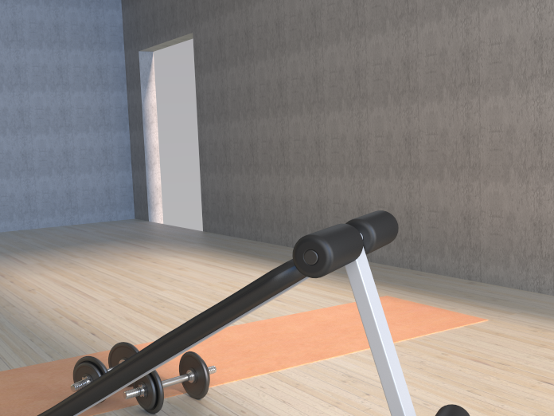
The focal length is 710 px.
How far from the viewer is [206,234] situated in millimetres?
7150

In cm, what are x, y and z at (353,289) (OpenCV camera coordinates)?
(16, 17, 147)

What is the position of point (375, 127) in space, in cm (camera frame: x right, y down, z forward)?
(69, -57, 508)

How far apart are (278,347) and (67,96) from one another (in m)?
6.18

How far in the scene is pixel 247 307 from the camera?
1438 millimetres

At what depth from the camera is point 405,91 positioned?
480 centimetres

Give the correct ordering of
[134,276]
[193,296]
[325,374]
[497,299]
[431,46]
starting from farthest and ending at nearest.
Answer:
[134,276]
[431,46]
[193,296]
[497,299]
[325,374]

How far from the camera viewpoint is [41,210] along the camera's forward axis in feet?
27.3

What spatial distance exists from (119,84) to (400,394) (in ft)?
25.9

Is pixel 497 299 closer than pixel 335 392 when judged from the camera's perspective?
No

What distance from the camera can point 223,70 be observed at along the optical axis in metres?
6.79

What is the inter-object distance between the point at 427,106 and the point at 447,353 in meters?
2.08

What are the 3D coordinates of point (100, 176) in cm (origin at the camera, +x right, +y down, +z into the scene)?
(-220, -39, 872)

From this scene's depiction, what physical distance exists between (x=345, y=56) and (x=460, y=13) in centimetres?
109

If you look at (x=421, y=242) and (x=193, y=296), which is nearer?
(x=193, y=296)

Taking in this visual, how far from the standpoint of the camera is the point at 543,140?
3.97 metres

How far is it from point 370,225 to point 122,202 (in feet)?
25.2

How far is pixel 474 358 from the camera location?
2935 mm

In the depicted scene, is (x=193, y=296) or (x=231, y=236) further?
(x=231, y=236)

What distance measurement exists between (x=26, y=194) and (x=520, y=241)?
598 centimetres

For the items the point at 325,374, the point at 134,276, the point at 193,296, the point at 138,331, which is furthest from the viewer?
the point at 134,276

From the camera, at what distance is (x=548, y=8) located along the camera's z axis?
388 cm

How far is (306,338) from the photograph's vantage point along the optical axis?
3288 mm
